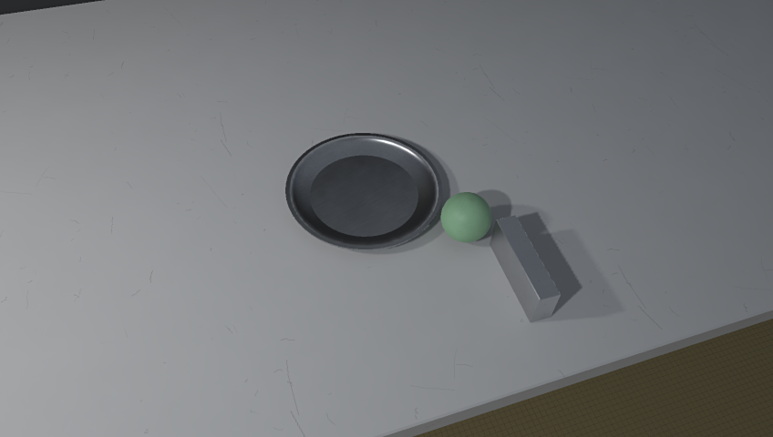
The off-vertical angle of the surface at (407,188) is 90°.
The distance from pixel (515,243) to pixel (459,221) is 63 millimeters.
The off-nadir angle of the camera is 39°.
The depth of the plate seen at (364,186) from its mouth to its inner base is 13 millimeters.
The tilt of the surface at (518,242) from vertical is 90°.
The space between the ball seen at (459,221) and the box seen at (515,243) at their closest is 5 millimeters.
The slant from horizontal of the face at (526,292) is 90°.
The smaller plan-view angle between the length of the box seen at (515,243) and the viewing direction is 20°.
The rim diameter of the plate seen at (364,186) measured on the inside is 176 millimeters.
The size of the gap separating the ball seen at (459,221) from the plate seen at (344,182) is 9 millimeters.
